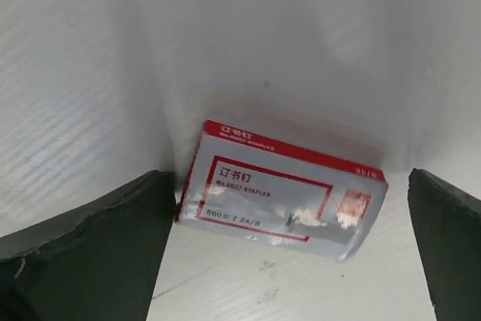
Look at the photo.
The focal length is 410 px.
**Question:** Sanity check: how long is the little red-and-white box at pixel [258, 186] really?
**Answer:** 6.7 cm

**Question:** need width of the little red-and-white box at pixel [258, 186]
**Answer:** 3.7 cm

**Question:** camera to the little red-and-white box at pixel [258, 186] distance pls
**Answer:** 13.7 cm

